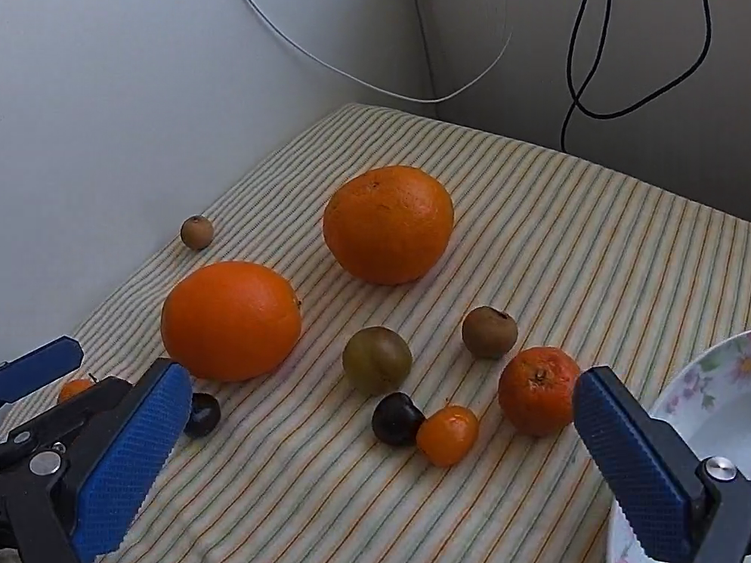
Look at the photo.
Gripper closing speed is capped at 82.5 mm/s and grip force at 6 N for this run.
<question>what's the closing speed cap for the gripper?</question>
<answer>82.5 mm/s</answer>
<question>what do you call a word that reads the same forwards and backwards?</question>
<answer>It's called a palindrome.</answer>
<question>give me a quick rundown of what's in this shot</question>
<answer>A gripper with blue pads is over a striped cloth with assorted round fruit in orange, brown, green and black, and a floral plate at the right edge.</answer>
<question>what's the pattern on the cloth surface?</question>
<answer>thin coloured stripes</answer>
<question>Not the length, the width: how wide is the greenish fruit at (376, 360)?</question>
<answer>It's about 0.033 m across.</answer>
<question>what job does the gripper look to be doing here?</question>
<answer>picking up fruit, maybe onto a plate</answer>
